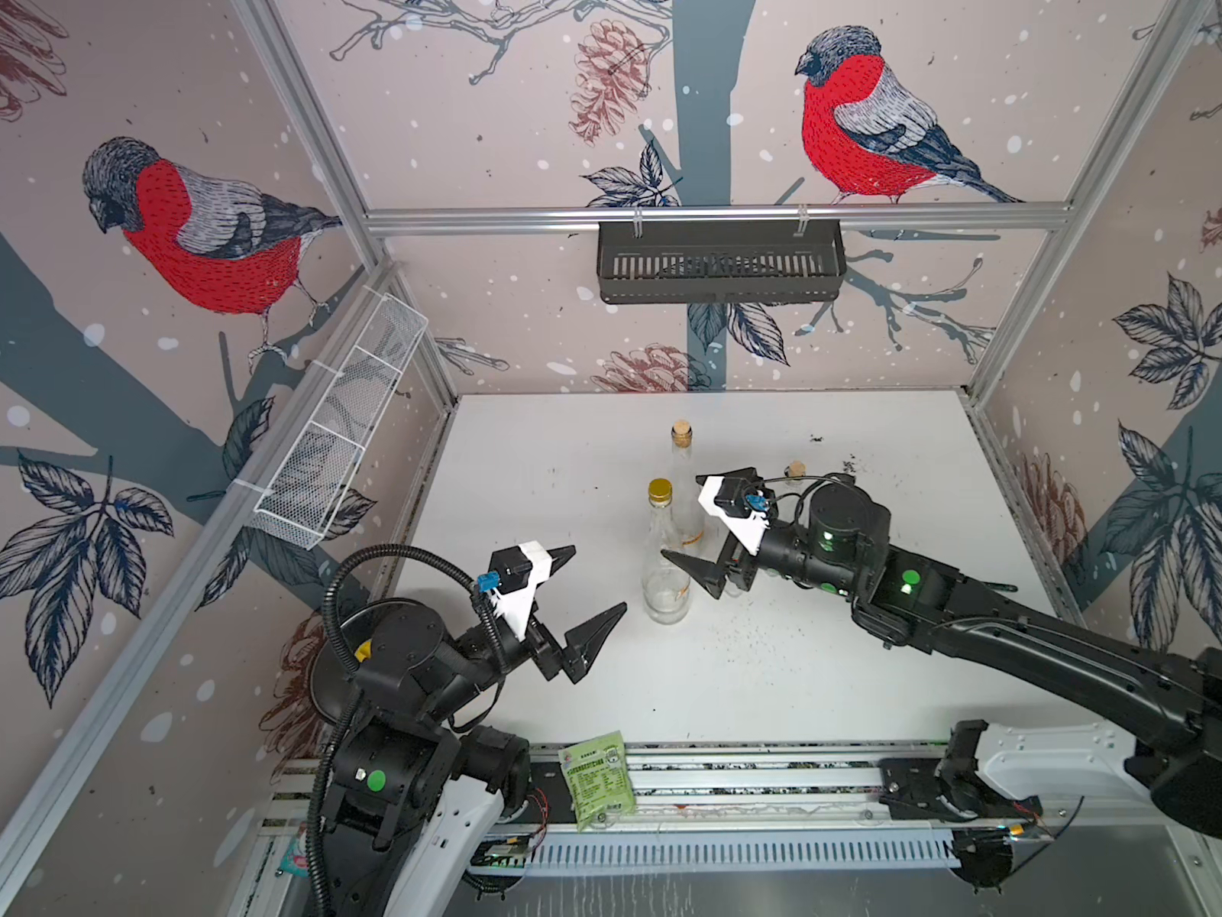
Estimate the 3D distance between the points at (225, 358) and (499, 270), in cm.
47.1
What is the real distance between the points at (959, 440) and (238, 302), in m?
1.246
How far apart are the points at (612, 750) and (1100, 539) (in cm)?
82.1
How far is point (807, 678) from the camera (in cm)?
85.2
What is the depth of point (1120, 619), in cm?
86.0
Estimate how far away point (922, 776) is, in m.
0.750
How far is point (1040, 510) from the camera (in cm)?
105.7
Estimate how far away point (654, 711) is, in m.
0.819
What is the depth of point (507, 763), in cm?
65.1
